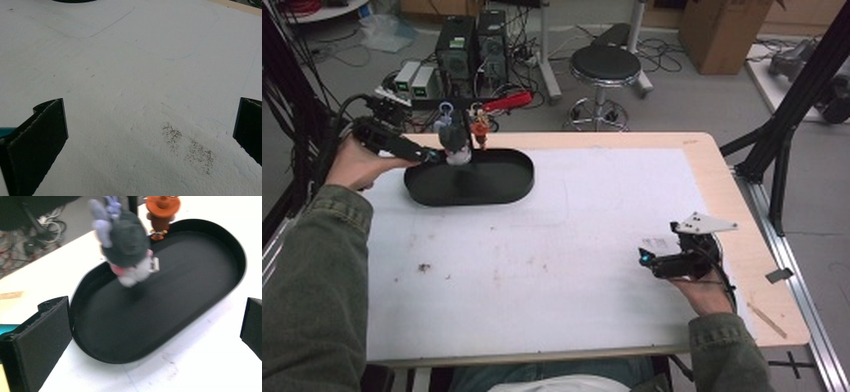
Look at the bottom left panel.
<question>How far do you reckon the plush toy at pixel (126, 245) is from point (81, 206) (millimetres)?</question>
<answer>1281</answer>
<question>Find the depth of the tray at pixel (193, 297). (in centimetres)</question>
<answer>28.0</answer>
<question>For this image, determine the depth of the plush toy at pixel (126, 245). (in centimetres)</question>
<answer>18.0</answer>
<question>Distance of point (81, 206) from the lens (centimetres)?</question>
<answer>127.1</answer>
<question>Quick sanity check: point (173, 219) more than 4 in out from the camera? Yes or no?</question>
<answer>Yes.</answer>
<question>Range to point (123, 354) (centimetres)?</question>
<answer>25.6</answer>
